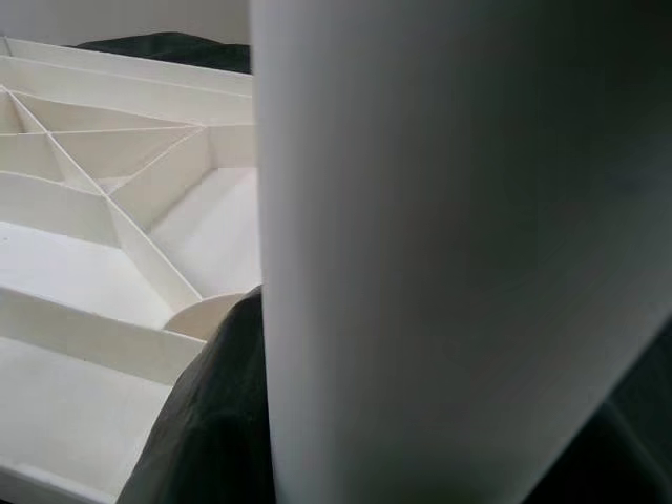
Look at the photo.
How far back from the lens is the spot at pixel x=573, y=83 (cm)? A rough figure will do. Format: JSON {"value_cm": 4}
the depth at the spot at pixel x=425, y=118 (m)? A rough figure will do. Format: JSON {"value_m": 0.05}
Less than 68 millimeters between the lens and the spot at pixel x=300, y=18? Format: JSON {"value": true}
